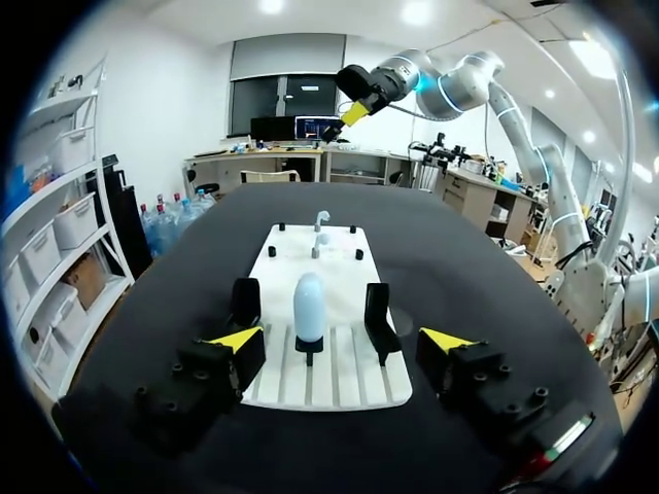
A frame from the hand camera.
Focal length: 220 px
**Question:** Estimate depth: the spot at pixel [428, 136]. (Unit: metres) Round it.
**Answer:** About 2.5 meters

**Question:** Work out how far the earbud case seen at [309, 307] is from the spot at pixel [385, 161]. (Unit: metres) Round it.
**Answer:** About 2.7 meters

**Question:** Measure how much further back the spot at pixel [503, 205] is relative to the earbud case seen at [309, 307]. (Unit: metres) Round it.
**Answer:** About 1.7 meters

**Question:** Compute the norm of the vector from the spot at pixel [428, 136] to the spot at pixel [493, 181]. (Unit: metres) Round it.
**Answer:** About 1.1 meters

